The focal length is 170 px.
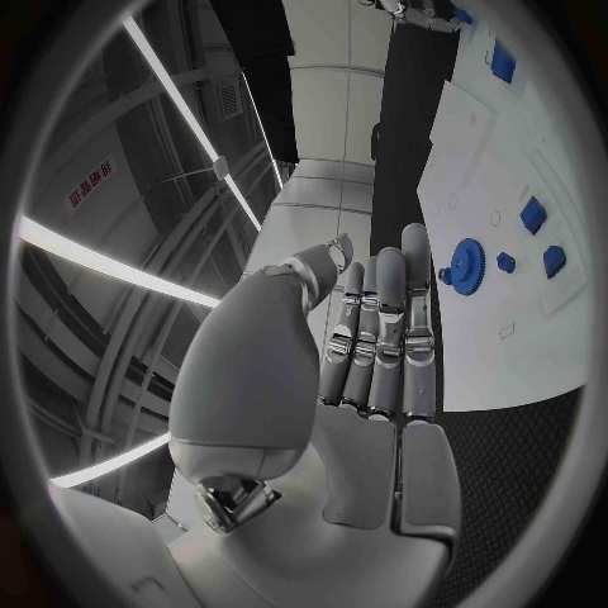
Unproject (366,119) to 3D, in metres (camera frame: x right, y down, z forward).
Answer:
(0.561, -1.410, 1.223)

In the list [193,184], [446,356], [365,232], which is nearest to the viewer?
[446,356]

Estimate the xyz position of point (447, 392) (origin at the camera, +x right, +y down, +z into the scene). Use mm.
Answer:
(207, 103, 193)

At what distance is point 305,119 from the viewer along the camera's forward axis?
139.9cm

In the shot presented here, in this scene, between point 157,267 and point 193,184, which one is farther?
point 193,184

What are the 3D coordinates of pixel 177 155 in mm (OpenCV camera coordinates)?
(-1940, -1794, 1763)

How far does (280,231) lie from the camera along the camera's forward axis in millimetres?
1732

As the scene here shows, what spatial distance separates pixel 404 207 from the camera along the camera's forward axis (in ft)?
1.40

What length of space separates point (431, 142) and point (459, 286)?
279 millimetres

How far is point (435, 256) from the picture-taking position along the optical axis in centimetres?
26.4

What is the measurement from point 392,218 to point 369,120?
136.9 cm

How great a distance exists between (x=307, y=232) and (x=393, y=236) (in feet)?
4.05

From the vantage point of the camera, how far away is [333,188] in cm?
193.6

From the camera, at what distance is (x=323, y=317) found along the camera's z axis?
3.996 ft

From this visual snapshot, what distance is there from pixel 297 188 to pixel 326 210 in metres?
0.59

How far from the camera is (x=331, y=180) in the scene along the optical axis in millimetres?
2023

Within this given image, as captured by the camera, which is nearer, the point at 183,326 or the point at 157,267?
the point at 157,267

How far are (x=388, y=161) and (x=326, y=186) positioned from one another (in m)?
1.53

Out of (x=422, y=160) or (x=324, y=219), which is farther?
(x=324, y=219)

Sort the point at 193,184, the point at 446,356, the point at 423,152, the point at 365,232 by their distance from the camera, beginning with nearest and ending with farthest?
the point at 446,356
the point at 423,152
the point at 365,232
the point at 193,184

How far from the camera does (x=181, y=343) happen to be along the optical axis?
2.09 meters

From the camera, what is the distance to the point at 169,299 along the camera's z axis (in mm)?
1820

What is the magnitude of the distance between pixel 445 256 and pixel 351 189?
1990mm
